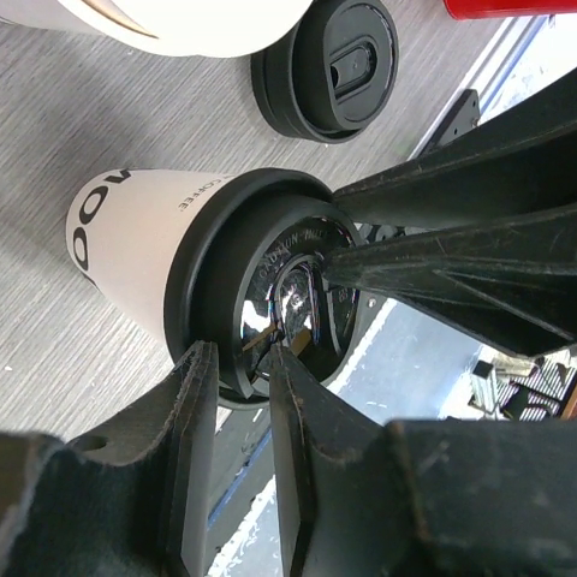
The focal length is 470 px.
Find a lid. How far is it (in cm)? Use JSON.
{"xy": [323, 81], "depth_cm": 25.2}
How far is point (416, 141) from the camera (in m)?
0.434
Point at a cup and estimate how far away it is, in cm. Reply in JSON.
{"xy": [206, 257], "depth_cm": 14.5}
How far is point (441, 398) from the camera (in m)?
0.731
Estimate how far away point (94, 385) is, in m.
0.266
